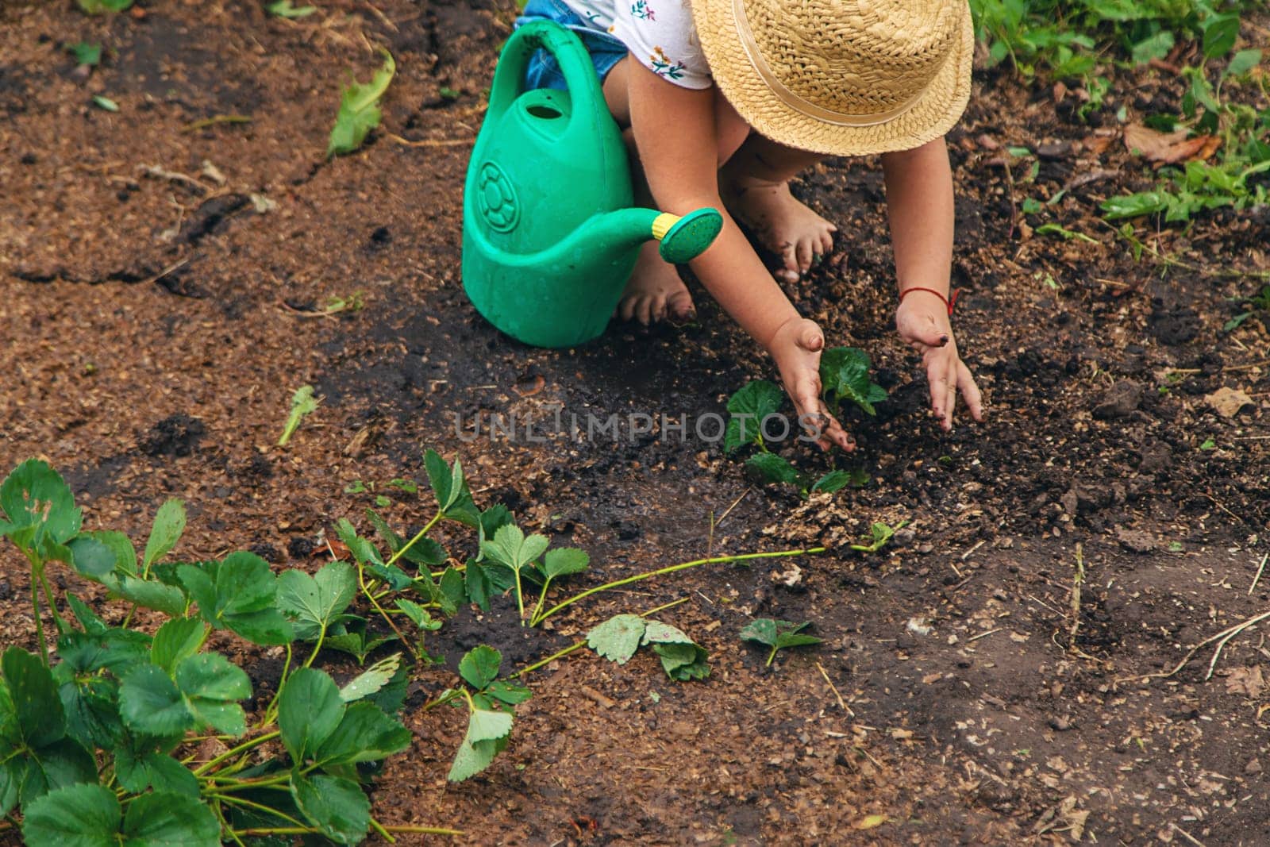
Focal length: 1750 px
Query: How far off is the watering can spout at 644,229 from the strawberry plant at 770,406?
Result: About 19 cm.
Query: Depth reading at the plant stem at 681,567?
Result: About 139 cm.
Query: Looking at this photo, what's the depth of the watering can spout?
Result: About 143 cm.
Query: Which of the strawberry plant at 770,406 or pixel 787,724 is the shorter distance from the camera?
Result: Pixel 787,724.
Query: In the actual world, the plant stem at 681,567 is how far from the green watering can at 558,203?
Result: About 35 cm.
